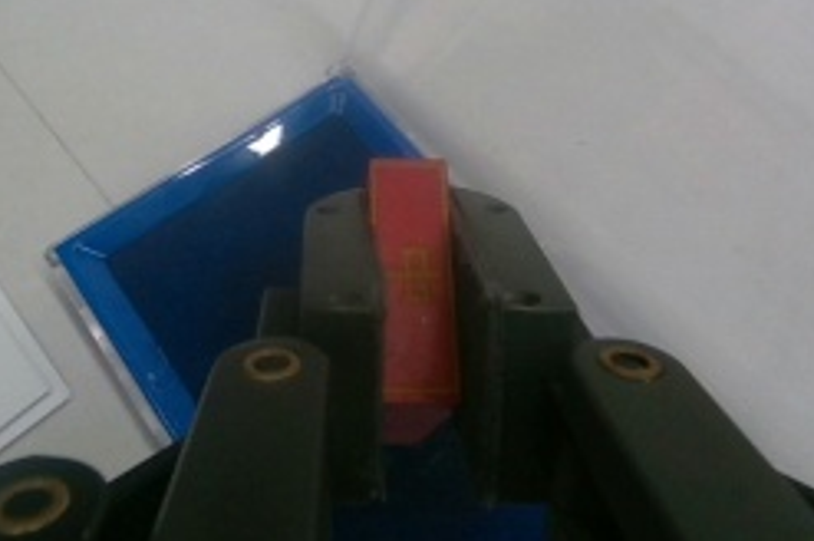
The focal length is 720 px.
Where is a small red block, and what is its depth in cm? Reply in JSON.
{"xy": [410, 295], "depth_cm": 9.3}
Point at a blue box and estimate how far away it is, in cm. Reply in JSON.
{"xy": [205, 252], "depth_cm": 16.2}
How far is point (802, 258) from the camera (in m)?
0.176
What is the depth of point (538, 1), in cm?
21.6
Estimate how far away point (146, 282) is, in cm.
15.8
